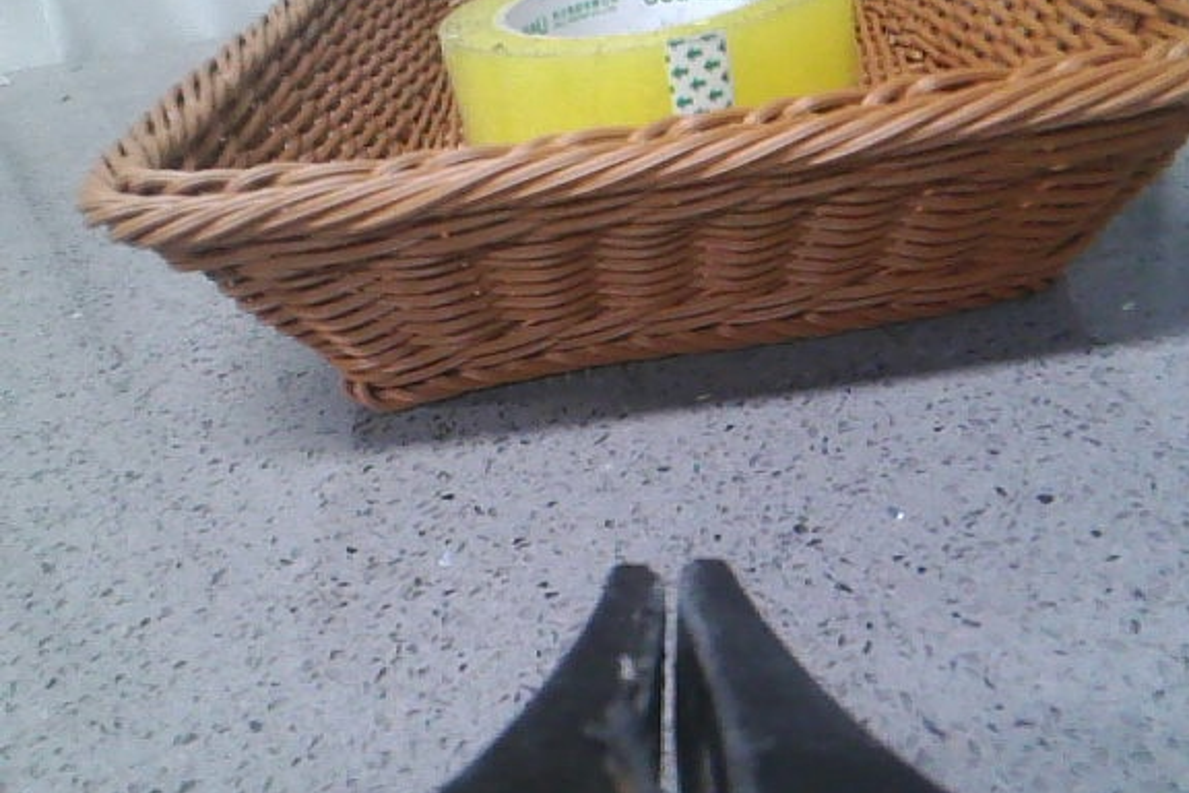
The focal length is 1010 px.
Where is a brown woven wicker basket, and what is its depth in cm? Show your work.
Position in the image: (622, 252)
Opposite edges: (91, 174), (1154, 174)
Apparent size = 1154 − 91 = 1063 px
Actual size ≈ 21.7 cm
Distance = focal length × actual size ÷ apparent size = 1010 × 21.7 ÷ 1063 = 20.6 cm
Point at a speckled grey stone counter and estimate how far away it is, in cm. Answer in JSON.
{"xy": [991, 562], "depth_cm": 17.8}
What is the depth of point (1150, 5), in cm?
23.3
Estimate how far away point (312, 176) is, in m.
0.188
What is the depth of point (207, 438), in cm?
24.5
